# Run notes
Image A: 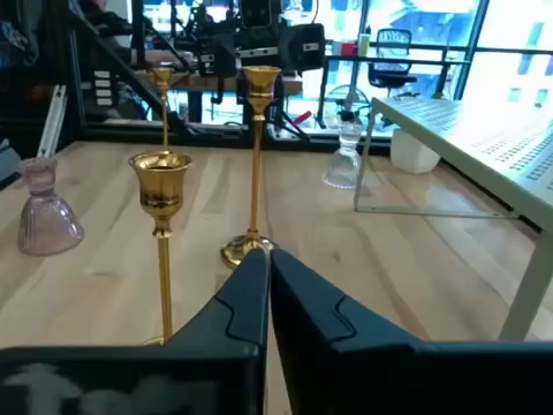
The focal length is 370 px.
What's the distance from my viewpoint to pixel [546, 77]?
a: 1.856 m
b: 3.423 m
b

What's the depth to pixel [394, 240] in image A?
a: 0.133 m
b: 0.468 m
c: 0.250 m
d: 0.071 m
b

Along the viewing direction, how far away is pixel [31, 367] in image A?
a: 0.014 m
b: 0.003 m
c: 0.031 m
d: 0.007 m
c

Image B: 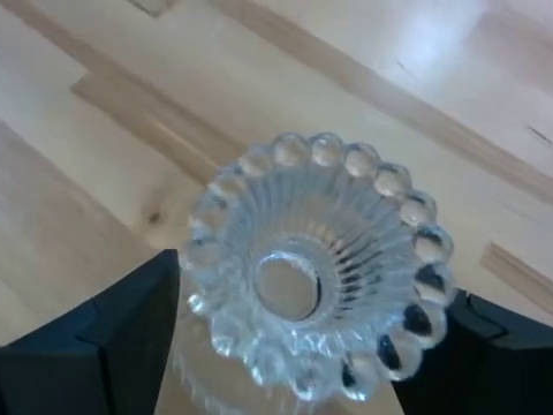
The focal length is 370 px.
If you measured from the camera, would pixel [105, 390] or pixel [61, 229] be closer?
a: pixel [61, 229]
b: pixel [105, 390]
b

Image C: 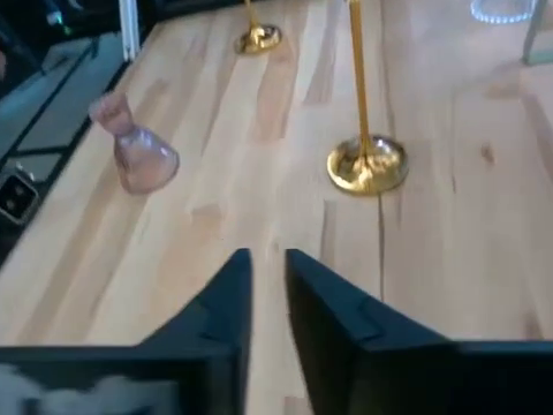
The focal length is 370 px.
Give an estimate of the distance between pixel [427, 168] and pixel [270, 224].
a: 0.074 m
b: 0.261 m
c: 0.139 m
c

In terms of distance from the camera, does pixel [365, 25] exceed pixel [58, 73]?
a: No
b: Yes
a

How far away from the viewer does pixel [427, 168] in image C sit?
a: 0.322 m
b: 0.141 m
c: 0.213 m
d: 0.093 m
a

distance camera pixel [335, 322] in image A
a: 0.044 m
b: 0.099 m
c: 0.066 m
c

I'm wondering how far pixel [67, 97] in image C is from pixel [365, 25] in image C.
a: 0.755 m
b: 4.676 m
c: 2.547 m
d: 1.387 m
c

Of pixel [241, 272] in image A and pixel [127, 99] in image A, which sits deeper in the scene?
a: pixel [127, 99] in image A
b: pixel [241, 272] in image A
a

